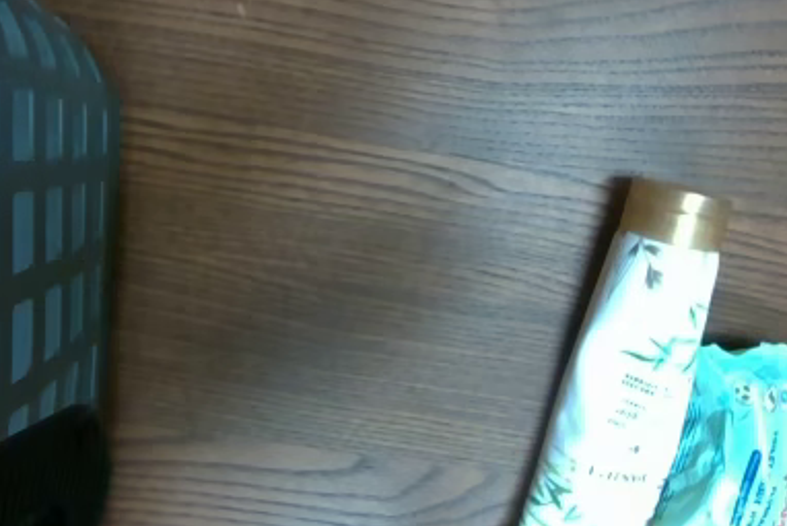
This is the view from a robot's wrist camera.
1. Along the tool's pointing axis, how far past the tip is the packet at (730, 496)?
~16.3 centimetres
2. Is the packet at (730, 496) to your left, gripper-wise? Reply YES or NO.
NO
3. Report the packet at (730, 496)'s offset above or below the gripper's aim line in the gripper frame.
down: 20.1 centimetres
